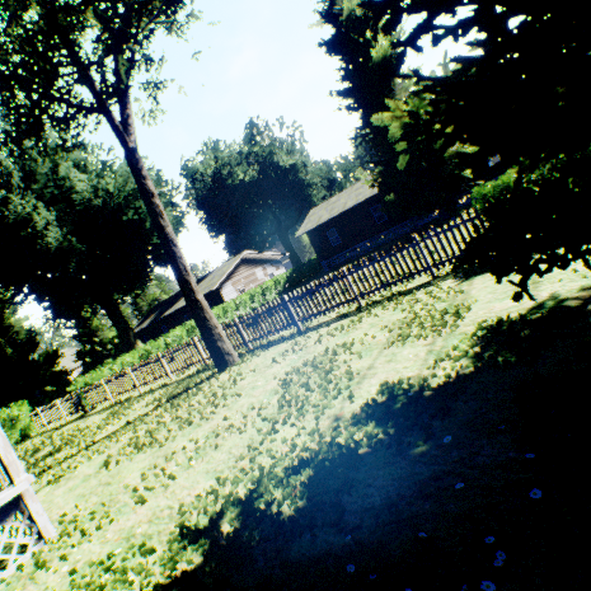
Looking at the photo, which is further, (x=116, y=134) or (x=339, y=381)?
(x=116, y=134)

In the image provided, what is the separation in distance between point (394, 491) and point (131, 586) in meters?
2.88

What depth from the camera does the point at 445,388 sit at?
518 centimetres

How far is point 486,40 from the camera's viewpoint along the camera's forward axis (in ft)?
12.2

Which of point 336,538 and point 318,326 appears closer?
point 336,538

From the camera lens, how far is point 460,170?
16.9 ft

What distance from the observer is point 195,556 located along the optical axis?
4279 mm

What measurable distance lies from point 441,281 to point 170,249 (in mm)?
8863

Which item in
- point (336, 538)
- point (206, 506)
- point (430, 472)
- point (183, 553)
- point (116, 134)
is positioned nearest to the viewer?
point (336, 538)

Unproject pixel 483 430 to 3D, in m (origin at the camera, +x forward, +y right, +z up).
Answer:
(3.99, 1.79, -1.29)

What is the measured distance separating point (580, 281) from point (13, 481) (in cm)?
954

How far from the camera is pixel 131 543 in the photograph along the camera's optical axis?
5080mm

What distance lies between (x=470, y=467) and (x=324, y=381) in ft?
13.7

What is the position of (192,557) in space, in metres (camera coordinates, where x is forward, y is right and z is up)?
(4.28, -1.08, -2.72)

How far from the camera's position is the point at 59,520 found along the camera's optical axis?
7.15m

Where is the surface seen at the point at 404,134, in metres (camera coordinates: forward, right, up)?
(29.97, 8.04, 11.93)

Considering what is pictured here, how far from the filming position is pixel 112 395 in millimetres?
21098

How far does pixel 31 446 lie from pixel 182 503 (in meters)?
19.4

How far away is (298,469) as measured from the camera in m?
4.91

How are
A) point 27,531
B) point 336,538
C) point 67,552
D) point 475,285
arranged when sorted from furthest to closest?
point 475,285 → point 27,531 → point 67,552 → point 336,538

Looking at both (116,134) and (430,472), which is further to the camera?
(116,134)

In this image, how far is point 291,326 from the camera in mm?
14917

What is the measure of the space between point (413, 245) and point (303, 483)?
902 centimetres
